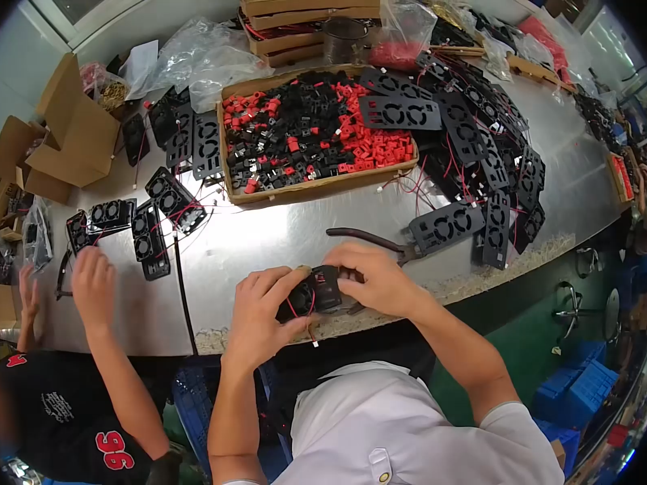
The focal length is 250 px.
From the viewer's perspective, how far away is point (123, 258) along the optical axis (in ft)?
1.175

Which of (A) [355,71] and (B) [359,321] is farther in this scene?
(A) [355,71]

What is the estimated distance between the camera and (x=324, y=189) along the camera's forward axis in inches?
14.46

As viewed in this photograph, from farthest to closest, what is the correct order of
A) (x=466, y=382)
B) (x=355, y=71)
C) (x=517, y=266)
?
(x=355, y=71)
(x=517, y=266)
(x=466, y=382)

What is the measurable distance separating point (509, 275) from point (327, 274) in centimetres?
35.5

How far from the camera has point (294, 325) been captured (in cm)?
30.6

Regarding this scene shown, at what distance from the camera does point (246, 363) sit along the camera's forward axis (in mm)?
266

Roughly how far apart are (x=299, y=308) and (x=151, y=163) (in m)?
0.394

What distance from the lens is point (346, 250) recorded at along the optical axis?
12.40 inches

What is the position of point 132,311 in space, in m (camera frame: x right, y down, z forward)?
(-0.353, 0.127, 0.346)

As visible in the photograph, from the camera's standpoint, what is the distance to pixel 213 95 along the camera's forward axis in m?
0.350

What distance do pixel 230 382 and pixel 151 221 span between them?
29.9 centimetres

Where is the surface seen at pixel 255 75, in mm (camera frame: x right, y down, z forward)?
(-125, -319, 379)

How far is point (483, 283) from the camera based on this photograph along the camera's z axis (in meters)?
0.367

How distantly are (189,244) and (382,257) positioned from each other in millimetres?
301

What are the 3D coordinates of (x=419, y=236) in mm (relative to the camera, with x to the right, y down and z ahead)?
(145, -9, 354)

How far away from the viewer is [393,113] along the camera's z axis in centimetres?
34.1

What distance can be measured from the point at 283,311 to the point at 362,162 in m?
0.248

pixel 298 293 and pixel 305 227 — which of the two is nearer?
pixel 298 293

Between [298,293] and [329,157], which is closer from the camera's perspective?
[298,293]

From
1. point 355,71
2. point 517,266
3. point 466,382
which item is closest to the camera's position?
point 466,382

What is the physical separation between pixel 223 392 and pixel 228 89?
1.723 feet

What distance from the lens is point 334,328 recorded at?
35.1 centimetres
